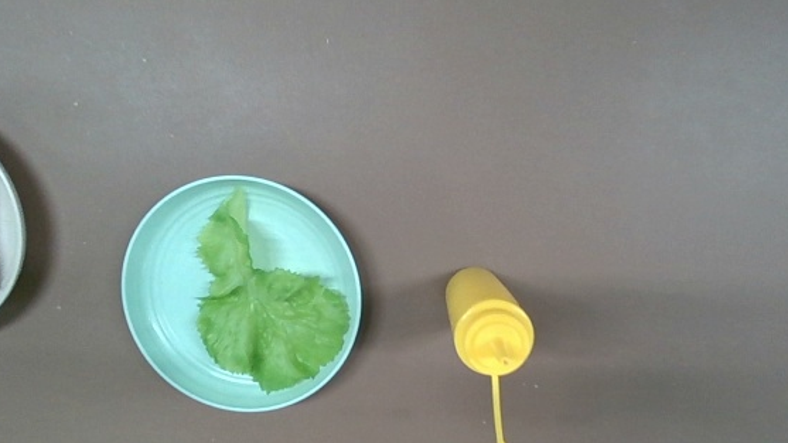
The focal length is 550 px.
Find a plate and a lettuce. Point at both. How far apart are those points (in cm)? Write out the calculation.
Plate: pixel (294, 237), depth ≈ 45.5 cm
Lettuce: pixel (273, 324), depth ≈ 45.9 cm
Difference in the image plane ≈ 7.5 cm
Depth difference = 45.9 − 45.5 = 0.4 cm
Distance = √(difference in the image plane² + depth difference²) = √(7.5² + 0.4²) = 7.5 cm
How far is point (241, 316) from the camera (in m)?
0.457
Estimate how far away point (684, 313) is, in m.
0.461
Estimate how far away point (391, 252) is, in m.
0.460
